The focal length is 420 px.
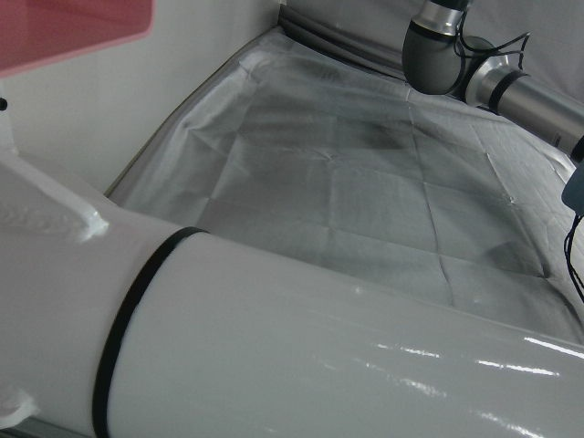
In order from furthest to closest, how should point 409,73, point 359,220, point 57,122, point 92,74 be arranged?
point 409,73
point 359,220
point 92,74
point 57,122

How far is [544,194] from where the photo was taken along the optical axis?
2.906 ft

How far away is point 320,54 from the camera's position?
3.987 ft

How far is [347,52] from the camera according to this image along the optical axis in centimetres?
126.4

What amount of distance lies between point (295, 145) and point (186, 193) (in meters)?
0.27

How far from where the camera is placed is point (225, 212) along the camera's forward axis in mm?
600

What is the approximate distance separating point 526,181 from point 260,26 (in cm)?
74.8

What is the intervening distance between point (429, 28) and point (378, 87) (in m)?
0.41

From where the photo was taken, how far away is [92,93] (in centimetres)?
45.3

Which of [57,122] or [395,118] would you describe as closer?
[57,122]

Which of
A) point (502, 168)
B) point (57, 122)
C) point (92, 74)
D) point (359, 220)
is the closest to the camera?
point (57, 122)

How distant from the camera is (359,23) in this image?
1.24 m

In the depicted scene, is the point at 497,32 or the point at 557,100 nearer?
the point at 557,100

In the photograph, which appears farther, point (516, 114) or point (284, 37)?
point (284, 37)

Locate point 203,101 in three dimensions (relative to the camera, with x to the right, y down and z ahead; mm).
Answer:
(-162, -212, 761)

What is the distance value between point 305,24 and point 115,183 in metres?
0.92

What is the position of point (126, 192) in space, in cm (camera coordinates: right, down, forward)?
(-22.1, -3.6, 55.8)

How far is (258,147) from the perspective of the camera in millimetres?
756

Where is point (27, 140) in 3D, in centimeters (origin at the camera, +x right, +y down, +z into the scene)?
(-23.7, -7.1, 37.5)

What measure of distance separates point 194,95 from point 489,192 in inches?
23.45

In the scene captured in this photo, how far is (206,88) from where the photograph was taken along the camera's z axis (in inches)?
31.18

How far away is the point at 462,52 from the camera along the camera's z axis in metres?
0.79

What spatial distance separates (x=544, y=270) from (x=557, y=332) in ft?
0.43
